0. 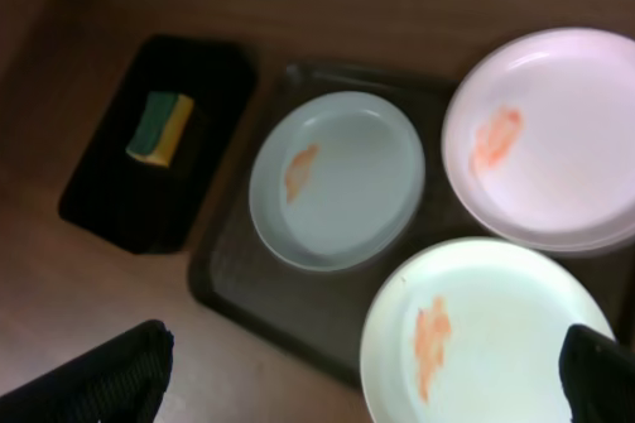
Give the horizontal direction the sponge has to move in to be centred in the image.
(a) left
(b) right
b
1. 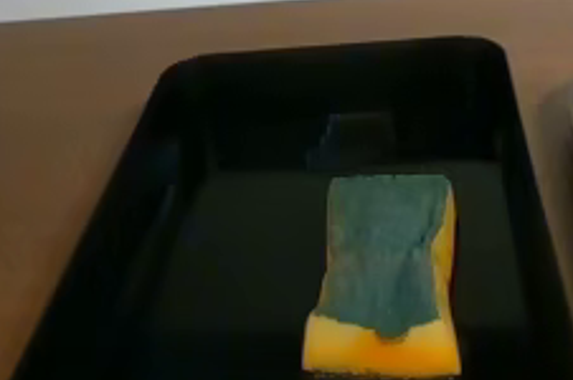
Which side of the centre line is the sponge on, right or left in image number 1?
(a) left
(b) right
b
